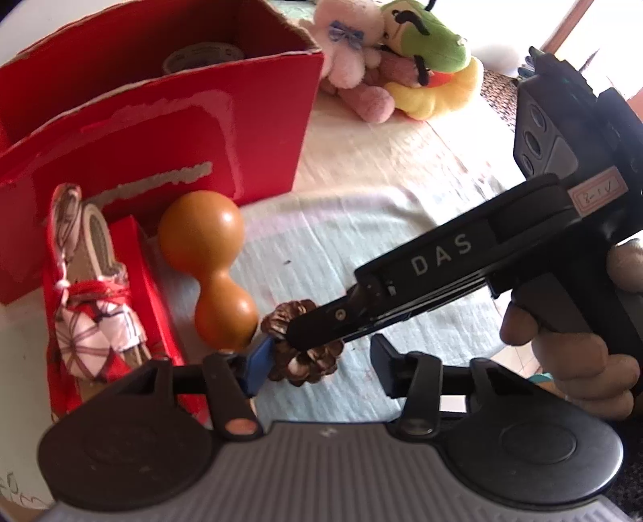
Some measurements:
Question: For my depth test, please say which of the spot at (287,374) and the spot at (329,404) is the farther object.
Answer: spot at (329,404)

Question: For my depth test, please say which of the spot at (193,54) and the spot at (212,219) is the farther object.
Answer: spot at (193,54)

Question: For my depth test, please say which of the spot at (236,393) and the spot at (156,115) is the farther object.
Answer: spot at (156,115)

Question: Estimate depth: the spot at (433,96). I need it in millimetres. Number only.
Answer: 300

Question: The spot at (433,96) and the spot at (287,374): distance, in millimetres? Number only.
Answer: 332

